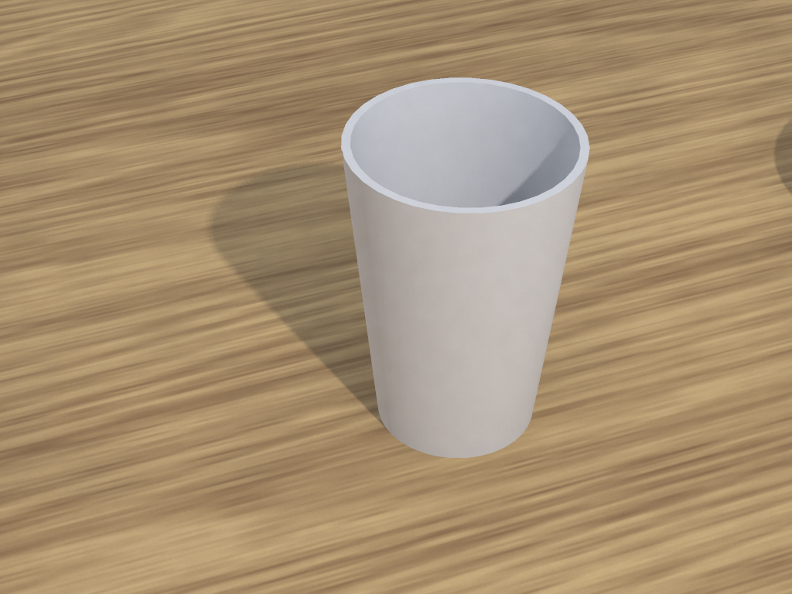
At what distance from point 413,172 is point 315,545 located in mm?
135

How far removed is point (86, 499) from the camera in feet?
1.965

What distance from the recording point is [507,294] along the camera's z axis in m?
0.564

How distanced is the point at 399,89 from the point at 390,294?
0.240ft

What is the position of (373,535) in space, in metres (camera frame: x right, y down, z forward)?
(-0.007, 0.081, 0.586)

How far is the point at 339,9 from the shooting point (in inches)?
34.41

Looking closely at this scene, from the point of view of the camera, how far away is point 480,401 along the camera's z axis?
0.597m

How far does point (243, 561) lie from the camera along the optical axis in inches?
22.71

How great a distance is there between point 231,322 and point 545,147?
6.05 inches

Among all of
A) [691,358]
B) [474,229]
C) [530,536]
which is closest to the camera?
[474,229]

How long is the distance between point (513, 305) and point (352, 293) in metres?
0.134

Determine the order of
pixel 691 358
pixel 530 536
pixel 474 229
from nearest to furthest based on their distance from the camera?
pixel 474 229 → pixel 530 536 → pixel 691 358

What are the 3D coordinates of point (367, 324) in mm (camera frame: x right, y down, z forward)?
(-10, 10, 604)

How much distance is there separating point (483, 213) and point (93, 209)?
25.3 centimetres

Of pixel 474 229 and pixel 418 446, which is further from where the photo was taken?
pixel 418 446

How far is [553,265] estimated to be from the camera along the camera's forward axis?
0.571m

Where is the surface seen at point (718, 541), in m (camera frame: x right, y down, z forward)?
(0.109, 0.083, 0.585)

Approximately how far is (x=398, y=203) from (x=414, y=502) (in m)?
0.116

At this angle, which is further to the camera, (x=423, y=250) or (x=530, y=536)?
(x=530, y=536)

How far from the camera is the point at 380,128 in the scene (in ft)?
1.943

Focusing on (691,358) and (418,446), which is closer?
(418,446)

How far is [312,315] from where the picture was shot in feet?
2.231

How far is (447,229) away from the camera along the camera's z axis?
54.2cm
